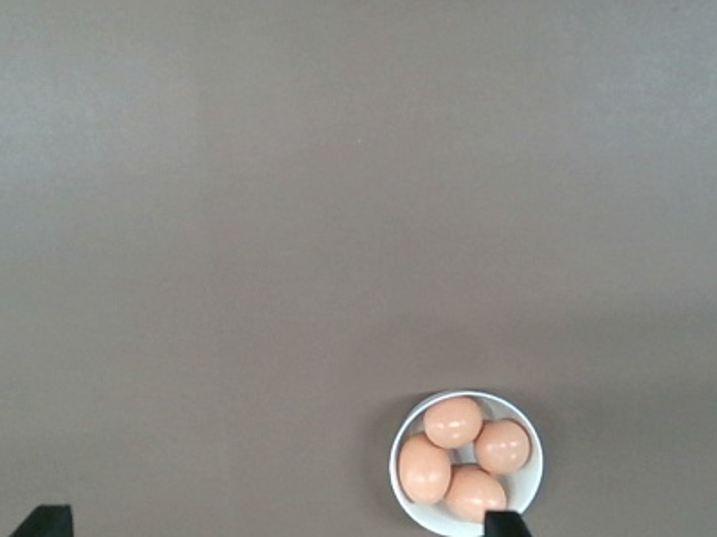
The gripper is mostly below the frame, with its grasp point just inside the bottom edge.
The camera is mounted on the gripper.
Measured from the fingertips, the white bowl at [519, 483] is 42.7 cm away.
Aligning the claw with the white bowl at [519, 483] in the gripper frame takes 16.3 cm to the right and 15.0 cm down.
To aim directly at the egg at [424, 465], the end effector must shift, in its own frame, down.
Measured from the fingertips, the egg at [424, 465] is 39.2 cm away.
